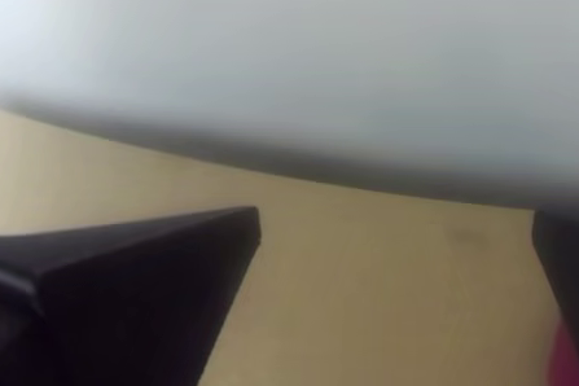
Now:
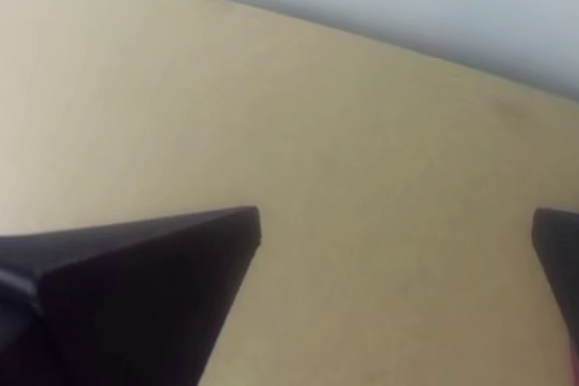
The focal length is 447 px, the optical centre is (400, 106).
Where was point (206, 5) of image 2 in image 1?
[167, 162]
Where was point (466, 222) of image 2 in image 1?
[431, 358]
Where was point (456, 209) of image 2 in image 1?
[420, 346]
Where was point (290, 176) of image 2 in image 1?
[258, 333]
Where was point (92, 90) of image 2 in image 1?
hidden
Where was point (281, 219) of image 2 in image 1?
[254, 375]
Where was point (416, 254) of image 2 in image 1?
out of view
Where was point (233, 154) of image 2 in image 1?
hidden
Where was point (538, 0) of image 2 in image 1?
[489, 110]
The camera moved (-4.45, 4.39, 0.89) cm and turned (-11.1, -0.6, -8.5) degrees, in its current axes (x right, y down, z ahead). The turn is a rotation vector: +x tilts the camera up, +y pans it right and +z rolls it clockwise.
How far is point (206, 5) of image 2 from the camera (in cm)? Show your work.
Match in image 1: (167, 162)
Lens distortion: too large to triangulate
Estimated depth ≈ 42.2 cm
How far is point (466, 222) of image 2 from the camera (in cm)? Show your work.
Match in image 1: (431, 358)
Lens distortion: too large to triangulate
Estimated depth ≈ 30.8 cm
